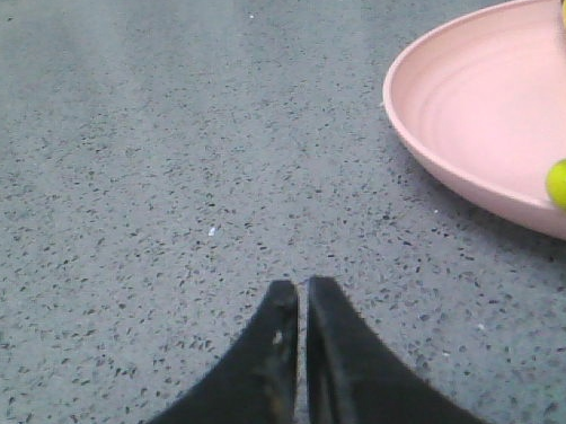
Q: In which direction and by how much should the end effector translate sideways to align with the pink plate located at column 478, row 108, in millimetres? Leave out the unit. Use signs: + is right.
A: 89
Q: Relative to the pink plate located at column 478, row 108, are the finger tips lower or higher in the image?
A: lower
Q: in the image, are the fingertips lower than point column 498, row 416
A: no
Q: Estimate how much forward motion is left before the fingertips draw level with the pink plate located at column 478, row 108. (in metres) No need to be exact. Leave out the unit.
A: 0.16
